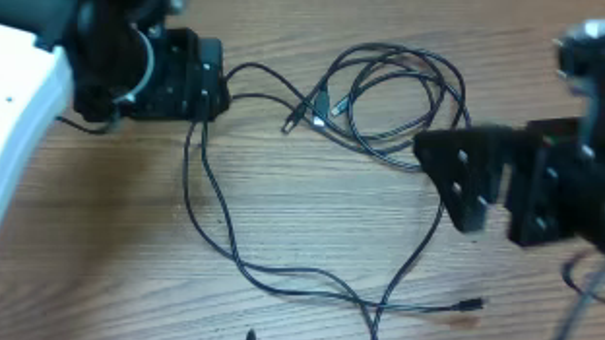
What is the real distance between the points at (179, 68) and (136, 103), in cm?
4.3
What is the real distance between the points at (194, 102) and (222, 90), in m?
0.066
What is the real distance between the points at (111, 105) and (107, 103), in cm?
0.4
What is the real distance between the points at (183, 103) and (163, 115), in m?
0.025
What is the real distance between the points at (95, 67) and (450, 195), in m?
0.250
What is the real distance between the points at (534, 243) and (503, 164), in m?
0.053
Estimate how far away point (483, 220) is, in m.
0.545
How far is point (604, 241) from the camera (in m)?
0.504
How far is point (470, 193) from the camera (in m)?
0.528
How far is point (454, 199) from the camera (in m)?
0.557
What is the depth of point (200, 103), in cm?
67.3
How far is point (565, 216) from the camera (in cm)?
52.3
